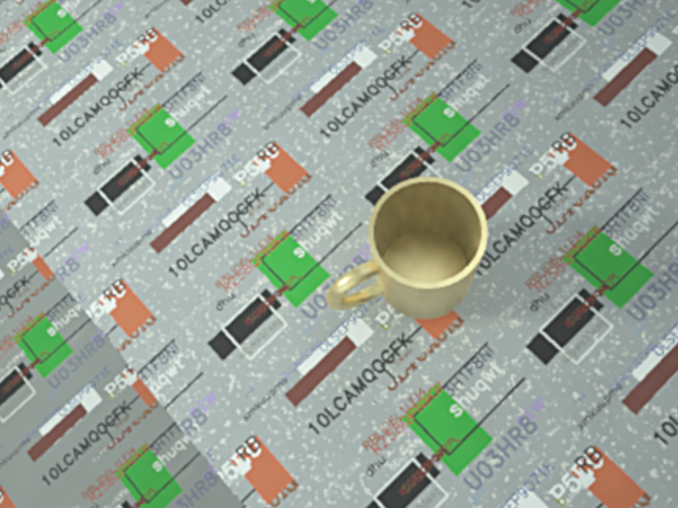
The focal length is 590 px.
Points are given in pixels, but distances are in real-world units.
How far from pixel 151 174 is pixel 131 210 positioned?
33 mm

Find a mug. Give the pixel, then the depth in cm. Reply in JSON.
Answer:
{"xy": [418, 250], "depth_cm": 42.2}

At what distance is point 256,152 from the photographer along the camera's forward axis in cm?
46.5

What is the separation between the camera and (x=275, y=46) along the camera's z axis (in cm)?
49.3

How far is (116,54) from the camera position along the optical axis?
509 millimetres

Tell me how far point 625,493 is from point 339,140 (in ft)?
1.025

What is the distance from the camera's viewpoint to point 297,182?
454 millimetres

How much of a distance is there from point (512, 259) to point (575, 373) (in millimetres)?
88

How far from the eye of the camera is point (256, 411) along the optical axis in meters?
0.405

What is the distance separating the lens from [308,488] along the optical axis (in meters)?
0.386

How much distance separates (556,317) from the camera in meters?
0.401

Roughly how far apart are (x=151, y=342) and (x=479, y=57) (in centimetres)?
33.2

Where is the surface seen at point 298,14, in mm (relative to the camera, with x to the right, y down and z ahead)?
(-33, -199, 499)

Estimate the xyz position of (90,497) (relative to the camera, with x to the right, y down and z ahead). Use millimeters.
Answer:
(-463, 454, 1083)

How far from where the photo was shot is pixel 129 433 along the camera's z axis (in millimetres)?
1111
